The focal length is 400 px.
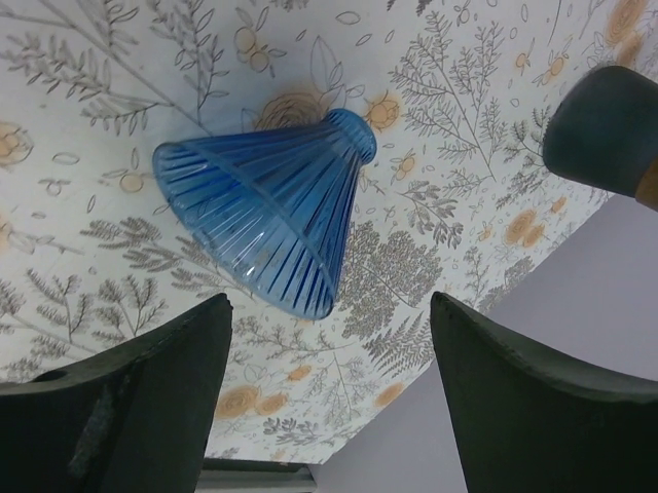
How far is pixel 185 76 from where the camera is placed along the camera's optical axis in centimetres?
15.9

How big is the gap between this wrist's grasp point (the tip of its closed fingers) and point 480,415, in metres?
0.07

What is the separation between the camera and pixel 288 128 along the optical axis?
16.5 centimetres

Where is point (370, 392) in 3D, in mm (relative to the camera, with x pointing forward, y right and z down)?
(442, 41, 156)

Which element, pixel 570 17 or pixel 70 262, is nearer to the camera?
pixel 70 262

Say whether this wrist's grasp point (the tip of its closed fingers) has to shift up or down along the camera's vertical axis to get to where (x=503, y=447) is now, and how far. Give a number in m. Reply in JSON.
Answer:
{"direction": "down", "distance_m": 0.023}

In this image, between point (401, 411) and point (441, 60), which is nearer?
point (441, 60)

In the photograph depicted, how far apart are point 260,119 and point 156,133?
4.6 cm

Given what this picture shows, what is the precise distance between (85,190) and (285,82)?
9.7 centimetres

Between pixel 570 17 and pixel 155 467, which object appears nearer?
pixel 155 467

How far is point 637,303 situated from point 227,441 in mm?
448

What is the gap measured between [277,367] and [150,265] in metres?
0.15

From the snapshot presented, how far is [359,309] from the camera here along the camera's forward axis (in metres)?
0.33

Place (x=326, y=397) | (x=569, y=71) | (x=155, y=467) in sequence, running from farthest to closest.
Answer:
(x=326, y=397) → (x=569, y=71) → (x=155, y=467)

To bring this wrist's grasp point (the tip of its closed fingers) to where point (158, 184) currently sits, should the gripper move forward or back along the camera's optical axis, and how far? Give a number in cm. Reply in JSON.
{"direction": "forward", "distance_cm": 3.0}

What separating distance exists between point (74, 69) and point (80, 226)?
65 millimetres

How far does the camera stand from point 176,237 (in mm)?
201

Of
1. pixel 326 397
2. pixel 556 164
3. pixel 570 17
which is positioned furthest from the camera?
pixel 326 397

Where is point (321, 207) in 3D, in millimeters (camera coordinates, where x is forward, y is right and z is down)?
(148, -4, -16)

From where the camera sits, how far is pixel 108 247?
0.18 metres

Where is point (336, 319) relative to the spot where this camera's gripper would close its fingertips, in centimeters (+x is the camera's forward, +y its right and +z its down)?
(17.2, 0.5, 3.6)

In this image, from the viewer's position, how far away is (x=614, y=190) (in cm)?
30.2

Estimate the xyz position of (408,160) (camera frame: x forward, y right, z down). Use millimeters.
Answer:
(254, 48, -57)

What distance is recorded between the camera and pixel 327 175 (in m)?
0.15

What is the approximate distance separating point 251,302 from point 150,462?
173 mm

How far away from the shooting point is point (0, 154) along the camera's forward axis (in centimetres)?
14.3

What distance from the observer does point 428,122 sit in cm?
24.4
